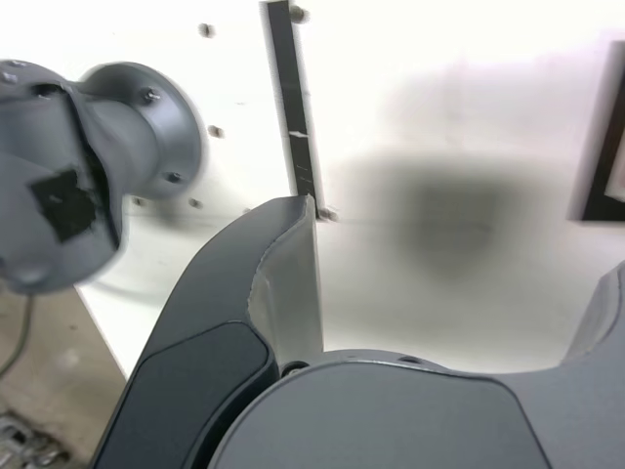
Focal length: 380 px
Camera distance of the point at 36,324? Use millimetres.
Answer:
The point at 36,324 sits about 1886 millimeters away.
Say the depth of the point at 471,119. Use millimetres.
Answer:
The camera is 232 millimeters from the point at 471,119.
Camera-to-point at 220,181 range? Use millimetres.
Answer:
Looks like 303 millimeters.
